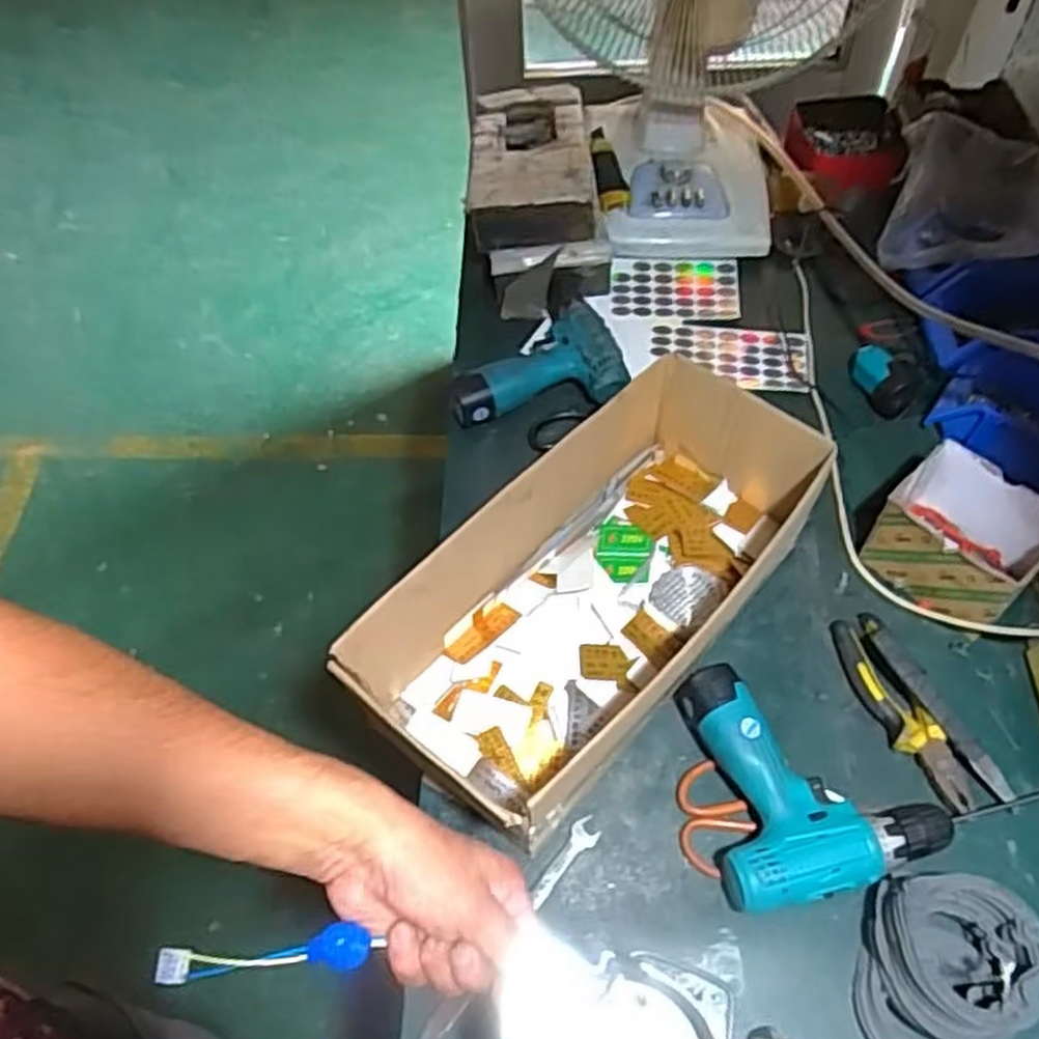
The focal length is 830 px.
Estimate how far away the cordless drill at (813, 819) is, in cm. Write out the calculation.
Edge pixels: (725, 663), (786, 906)
Actual size parallel to the image plane ≈ 20.8 cm
Apparent size = √((786 - 725)² + (906 - 663)²) = 251 px
Distance from the camera = focal length × actual size / apparent size = 830 × 20.8 / 251 = 68.8 cm
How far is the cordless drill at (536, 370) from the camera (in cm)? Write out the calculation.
Edge pixels: (457, 423), (609, 327)
Actual size parallel to the image plane ≈ 20.3 cm
Apparent size = √((609 - 457)² + (423 - 327)²) = 180 px
Distance from the camera = focal length × actual size / apparent size = 830 × 20.3 / 180 = 93.6 cm
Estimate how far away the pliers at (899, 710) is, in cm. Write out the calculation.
Edge pixels: (831, 639), (975, 805)
Actual size parallel to the image plane ≈ 19.6 cm
Apparent size = √((975 - 831)² + (805 - 639)²) = 220 px
Distance from the camera = focal length × actual size / apparent size = 830 × 19.6 / 220 = 73.9 cm
